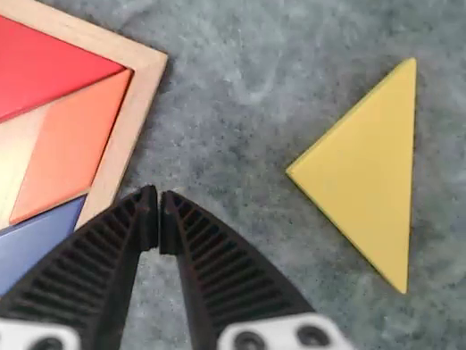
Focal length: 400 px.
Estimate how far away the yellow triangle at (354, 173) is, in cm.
16.3
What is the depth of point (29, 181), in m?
0.154
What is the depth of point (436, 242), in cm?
17.1
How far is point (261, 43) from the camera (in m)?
0.166
